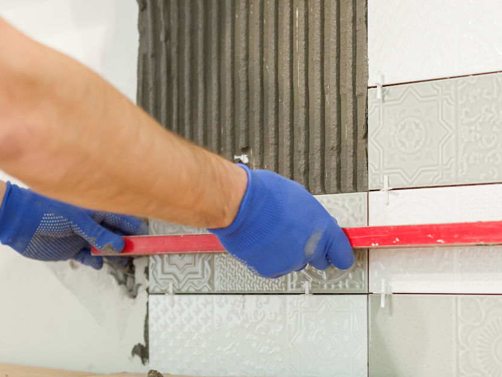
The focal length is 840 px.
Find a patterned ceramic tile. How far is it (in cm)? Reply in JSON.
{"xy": [251, 283], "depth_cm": 100.1}
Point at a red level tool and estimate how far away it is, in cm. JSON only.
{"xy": [397, 237], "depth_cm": 87.0}
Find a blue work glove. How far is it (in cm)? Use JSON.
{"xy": [60, 228], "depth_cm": 101.1}
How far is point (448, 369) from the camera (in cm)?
89.0
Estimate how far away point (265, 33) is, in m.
1.020
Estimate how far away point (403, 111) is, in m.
0.933
